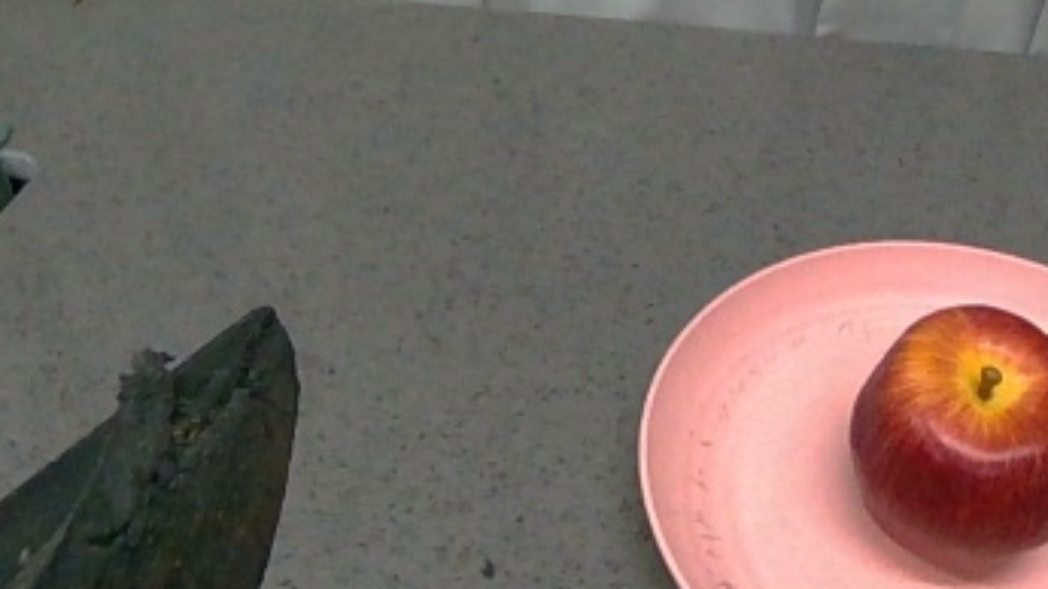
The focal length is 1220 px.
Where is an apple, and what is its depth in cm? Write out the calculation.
Pixel: (976, 411)
Edge pixels: (903, 547), (1044, 335)
Span in pixels = sqrt((1044 - 903)**2 + (547 - 335)**2) = 255 px
Physical span ~ 8.3 cm
Distance from the camera = focal length * physical span / span in pixels = 1220 * 8.3 / 255 = 39.7 cm
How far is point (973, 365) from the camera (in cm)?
39.5
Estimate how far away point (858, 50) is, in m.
0.716
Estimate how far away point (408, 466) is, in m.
0.446
